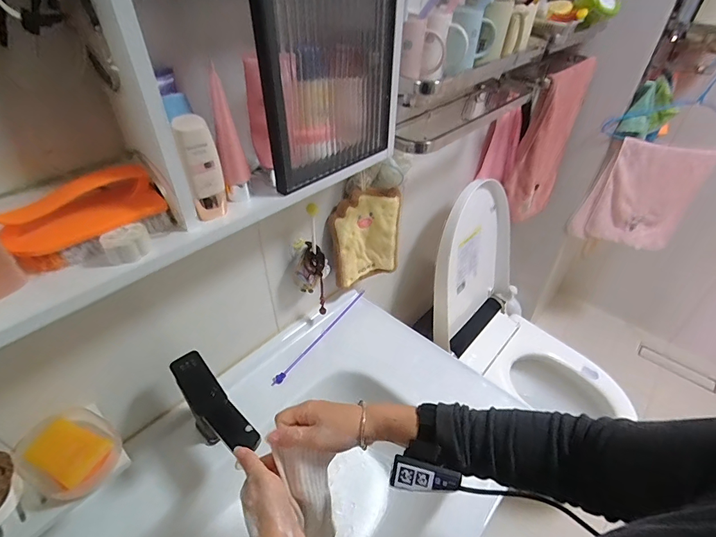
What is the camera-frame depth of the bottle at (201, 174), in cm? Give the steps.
Opposite edges: (186, 113), (218, 218)
Physical span parallel to the image plane ~ 11.6 cm
Span in pixels = sqrt((218 - 186)**2 + (218 - 113)**2) = 110 px
Focal length ~ 380 px
Depth = focal length * physical span / span in pixels = 380 * 11.6 / 110 = 40.1 cm
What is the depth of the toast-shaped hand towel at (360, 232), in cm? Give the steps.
Opposite edges: (356, 189), (356, 283)
Physical span parallel to the image plane ~ 19.2 cm
Span in pixels = 283 - 189 = 94 px
Depth = focal length * physical span / span in pixels = 380 * 19.2 / 94 = 77.6 cm
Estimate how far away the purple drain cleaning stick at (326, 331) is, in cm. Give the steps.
Opposite edges: (364, 292), (272, 385)
Physical span parallel to the image plane ~ 27.0 cm
Span in pixels = sqrt((364 - 272)**2 + (385 - 292)**2) = 131 px
Depth = focal length * physical span / span in pixels = 380 * 27.0 / 131 = 78.3 cm
